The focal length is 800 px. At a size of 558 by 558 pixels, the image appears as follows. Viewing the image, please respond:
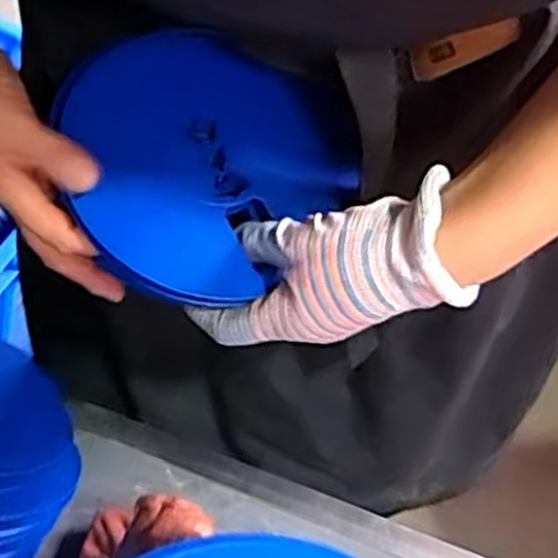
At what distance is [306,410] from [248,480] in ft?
0.23

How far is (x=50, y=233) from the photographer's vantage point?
17.35 inches

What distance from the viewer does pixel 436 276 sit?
380 millimetres

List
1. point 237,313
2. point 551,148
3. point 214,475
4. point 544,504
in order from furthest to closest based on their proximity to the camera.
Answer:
point 544,504 > point 214,475 > point 237,313 > point 551,148

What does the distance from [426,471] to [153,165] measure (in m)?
0.35

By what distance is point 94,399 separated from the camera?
618 millimetres

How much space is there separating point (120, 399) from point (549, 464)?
72.0 centimetres

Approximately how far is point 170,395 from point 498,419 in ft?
0.84

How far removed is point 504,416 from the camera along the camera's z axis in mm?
637

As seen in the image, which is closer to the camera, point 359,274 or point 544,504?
point 359,274

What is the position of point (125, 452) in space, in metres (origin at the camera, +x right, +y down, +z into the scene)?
(-0.114, 0.129, 0.578)

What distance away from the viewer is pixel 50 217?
1.432ft

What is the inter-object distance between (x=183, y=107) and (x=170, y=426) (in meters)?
0.25

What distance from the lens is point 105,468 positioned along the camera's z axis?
1.866ft

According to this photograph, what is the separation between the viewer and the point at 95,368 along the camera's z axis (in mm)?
594

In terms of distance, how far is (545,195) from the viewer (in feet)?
1.23

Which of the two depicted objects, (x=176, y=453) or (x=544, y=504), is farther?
(x=544, y=504)

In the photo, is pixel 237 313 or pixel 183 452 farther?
pixel 183 452

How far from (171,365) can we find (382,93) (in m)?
0.28

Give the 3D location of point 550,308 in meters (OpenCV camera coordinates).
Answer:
(0.189, 0.022, 0.590)

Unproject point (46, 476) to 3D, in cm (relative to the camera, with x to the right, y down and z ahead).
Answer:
(-15.4, 13.1, 51.2)

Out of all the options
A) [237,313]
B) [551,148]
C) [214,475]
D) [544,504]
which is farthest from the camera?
[544,504]

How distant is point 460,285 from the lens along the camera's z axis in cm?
39.2
